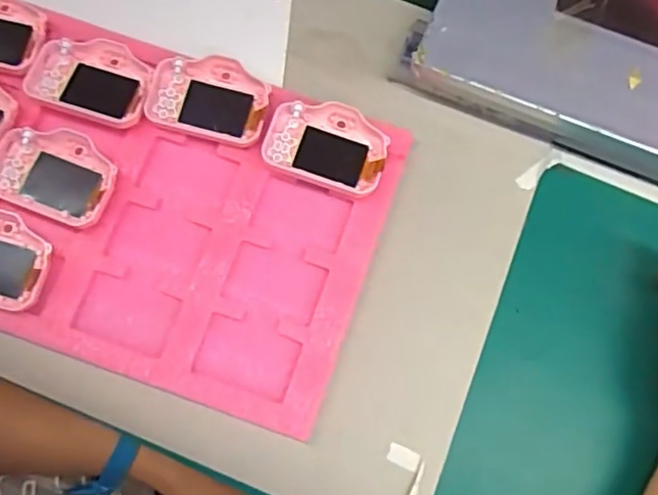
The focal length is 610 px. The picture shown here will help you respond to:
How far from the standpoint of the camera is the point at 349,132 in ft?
1.438

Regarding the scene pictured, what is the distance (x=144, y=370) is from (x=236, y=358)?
0.061m

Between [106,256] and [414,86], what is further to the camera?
[414,86]

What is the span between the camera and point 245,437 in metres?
0.399

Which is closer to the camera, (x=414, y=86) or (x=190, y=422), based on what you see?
(x=190, y=422)

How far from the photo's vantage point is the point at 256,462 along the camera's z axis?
39.6 centimetres

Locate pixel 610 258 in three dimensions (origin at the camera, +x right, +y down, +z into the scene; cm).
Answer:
(20.1, 0.8, 43.4)

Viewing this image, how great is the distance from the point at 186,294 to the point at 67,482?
0.251 meters

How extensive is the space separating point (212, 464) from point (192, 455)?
1.4 cm

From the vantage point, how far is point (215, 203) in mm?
430

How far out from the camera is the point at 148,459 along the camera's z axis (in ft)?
1.663

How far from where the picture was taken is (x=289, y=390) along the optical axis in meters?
0.398

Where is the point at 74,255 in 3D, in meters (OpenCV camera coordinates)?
(-0.176, 0.005, 0.419)

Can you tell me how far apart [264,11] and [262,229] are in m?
0.177

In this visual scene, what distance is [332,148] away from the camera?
43.5 centimetres

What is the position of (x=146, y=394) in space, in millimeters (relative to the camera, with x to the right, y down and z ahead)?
(-121, 98, 404)

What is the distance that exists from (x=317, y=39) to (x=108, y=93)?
0.532 feet

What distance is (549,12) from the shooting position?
435mm

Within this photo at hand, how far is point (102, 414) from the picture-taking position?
40.4 centimetres

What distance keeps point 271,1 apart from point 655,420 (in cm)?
41.1
